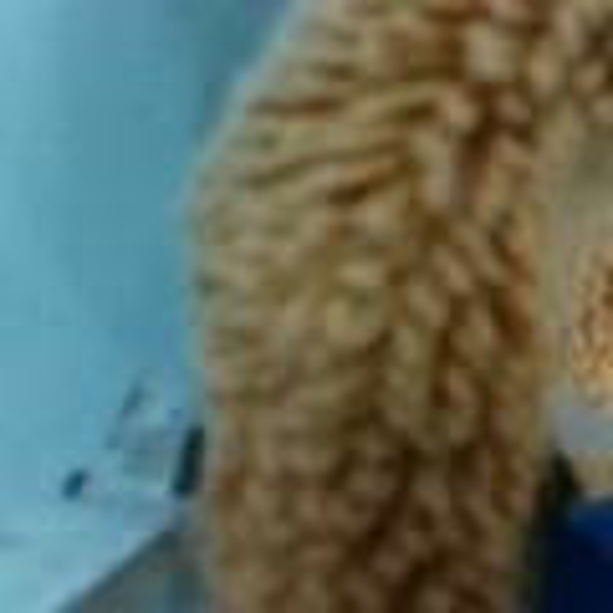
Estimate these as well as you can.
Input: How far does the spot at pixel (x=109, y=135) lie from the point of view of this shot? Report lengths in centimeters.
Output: About 9 centimeters.
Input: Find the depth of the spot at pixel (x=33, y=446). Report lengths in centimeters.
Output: Estimated at 10 centimeters.
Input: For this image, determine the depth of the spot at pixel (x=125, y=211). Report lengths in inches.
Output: I'd say 4 inches.
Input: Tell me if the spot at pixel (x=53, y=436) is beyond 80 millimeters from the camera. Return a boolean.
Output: true
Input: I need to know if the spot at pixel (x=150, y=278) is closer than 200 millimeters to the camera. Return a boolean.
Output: true
